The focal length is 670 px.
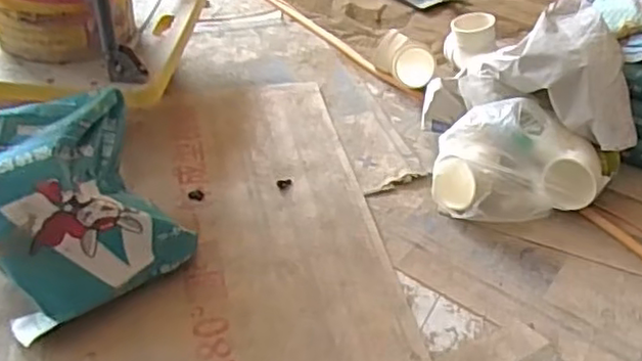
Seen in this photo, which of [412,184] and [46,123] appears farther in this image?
[412,184]

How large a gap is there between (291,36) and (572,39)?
898mm

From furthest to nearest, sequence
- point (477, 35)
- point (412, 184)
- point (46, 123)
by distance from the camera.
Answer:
point (477, 35) > point (412, 184) > point (46, 123)

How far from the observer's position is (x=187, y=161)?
5.085 ft

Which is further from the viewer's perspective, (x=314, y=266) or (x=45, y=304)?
(x=314, y=266)

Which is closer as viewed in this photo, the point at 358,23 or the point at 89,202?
the point at 89,202

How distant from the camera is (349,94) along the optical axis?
1760 mm

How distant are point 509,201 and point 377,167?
0.31 m

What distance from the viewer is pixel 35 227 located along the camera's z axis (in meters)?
1.13

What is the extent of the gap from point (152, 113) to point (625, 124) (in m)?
1.09

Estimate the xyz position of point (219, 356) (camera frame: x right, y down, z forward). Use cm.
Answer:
(-15.9, 28.9, 118.2)

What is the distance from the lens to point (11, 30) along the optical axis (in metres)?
1.48

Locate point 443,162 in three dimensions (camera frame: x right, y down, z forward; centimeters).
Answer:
(26.3, -3.9, 140.3)

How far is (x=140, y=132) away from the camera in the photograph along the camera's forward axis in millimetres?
1610

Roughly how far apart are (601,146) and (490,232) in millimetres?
304

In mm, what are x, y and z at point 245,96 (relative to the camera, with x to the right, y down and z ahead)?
(-179, -213, 1736)

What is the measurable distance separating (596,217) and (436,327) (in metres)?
0.47

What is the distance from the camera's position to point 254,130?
164.8cm

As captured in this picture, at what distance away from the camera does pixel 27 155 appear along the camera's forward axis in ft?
3.70

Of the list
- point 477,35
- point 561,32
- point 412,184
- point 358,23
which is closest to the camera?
point 561,32

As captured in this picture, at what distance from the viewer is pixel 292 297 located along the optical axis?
1.27 metres

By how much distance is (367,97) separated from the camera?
5.743 ft

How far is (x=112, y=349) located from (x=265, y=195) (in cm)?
42.5
